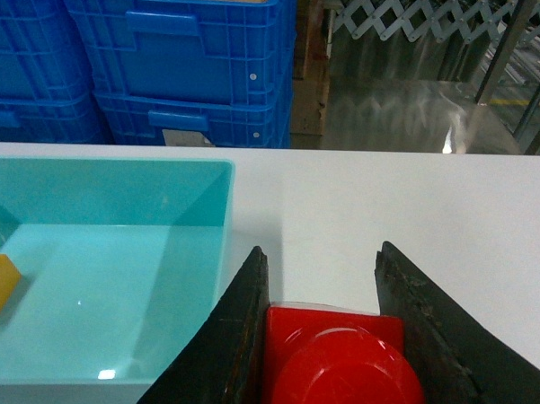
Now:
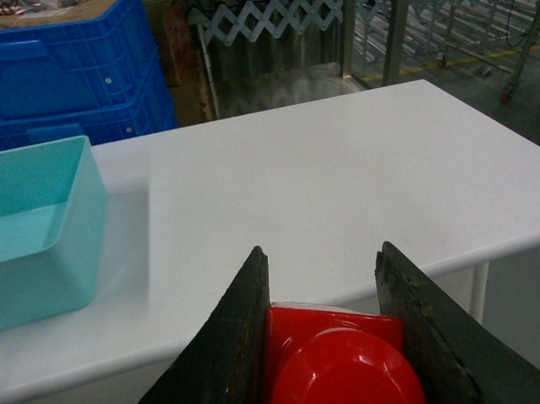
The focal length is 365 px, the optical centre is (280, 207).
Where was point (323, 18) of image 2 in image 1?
[472, 30]
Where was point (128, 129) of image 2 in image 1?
[256, 134]
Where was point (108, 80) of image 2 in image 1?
[253, 76]
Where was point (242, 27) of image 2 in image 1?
[376, 21]
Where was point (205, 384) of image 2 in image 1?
on the gripper
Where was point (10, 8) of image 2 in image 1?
out of view
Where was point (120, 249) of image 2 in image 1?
hidden
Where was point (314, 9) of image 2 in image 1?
[464, 17]
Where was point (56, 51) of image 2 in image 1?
[207, 32]
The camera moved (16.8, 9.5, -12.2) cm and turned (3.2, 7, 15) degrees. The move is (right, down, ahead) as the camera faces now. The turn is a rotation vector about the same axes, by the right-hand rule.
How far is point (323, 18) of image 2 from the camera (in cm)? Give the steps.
Match in image 1: (472, 30)
Lens distortion: small
Without the rotation = (472, 30) rotated by (-3.2, -7, -15) degrees = (370, 27)
Disparity in x = 370 - 323 = 47 px
Pixels from centre = 370 - 280 = 90 px
Depth = (focal length * move right - pixels from centre * move ahead) / disparity = (365 * 16.8 - 90 * (-12.2)) / 47 = (6132 - (-1098)) / 47 = 7230 / 47 = 153.8 cm
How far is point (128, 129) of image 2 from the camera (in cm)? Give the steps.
Match in image 1: (256, 134)
Lens distortion: small
Without the rotation = (256, 134) rotated by (-3.2, -7, -15) degrees = (196, 168)
Disparity in x = 196 - 128 = 68 px
Pixels from centre = 196 - 280 = -84 px
Depth = (focal length * move right - pixels from centre * move ahead) / disparity = (365 * 16.8 - (-84) * (-12.2)) / 68 = (6132 - 1024.8) / 68 = 5107.2 / 68 = 75.1 cm
